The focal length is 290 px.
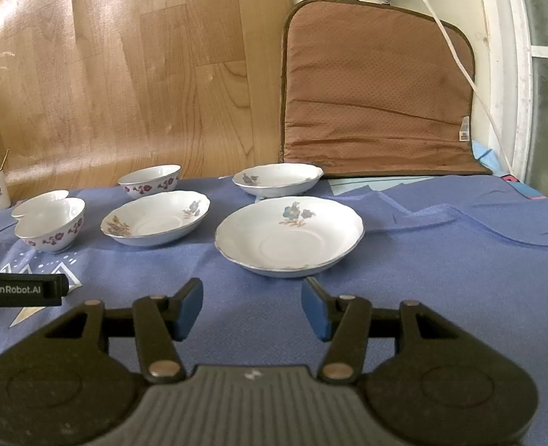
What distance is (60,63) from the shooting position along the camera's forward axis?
15.63 inches

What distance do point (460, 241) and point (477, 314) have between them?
83 mm

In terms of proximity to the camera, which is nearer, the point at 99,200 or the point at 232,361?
the point at 232,361

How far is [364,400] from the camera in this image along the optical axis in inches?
1.87

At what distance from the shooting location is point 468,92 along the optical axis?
0.429m

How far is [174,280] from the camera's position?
20.6cm

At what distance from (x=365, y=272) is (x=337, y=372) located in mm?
148

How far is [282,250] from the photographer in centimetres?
22.8

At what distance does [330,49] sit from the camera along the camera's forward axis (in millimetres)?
399

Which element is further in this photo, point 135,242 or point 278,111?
point 278,111

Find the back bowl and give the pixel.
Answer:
[41,200]

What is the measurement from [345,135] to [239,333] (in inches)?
15.40

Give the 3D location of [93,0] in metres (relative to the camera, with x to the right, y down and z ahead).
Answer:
(-0.326, -0.414, 0.344)

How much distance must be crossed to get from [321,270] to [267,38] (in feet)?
1.292

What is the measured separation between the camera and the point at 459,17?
1.220 ft

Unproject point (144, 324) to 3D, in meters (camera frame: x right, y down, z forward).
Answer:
(-0.036, 0.029, 0.073)

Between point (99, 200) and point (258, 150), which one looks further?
point (258, 150)

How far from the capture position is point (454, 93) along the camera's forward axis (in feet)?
1.396
